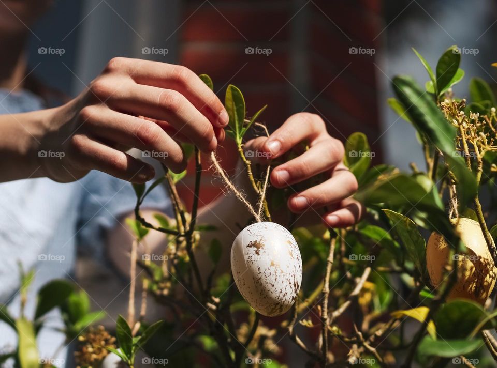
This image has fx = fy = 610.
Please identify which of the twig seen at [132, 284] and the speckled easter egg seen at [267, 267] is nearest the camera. I'd say the speckled easter egg.
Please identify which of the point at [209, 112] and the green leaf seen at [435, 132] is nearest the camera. I'd say the green leaf seen at [435, 132].
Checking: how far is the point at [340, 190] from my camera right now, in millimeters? It's about 436 millimeters away.
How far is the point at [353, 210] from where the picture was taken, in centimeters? That's 44.9 centimeters.
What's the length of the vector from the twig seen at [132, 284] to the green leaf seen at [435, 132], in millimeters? ~263 millimeters
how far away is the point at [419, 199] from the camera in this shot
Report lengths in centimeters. It's about 30.5 centimeters away.
